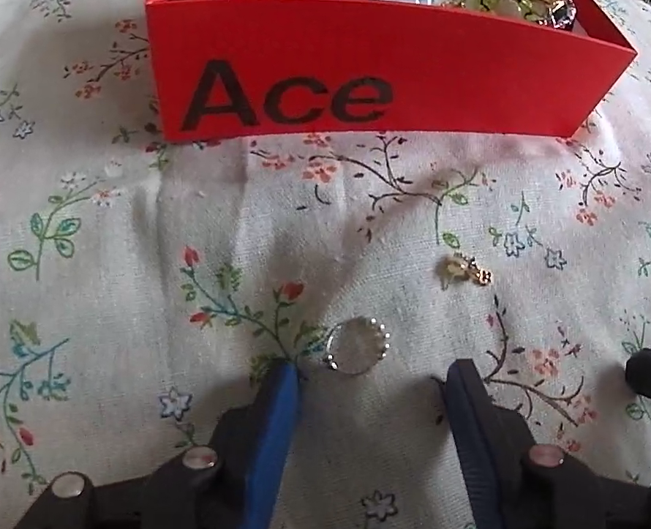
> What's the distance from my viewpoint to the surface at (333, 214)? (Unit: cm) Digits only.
13.9
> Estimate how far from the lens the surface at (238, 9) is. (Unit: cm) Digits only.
10.6
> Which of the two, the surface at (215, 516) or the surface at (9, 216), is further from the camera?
surface at (9, 216)
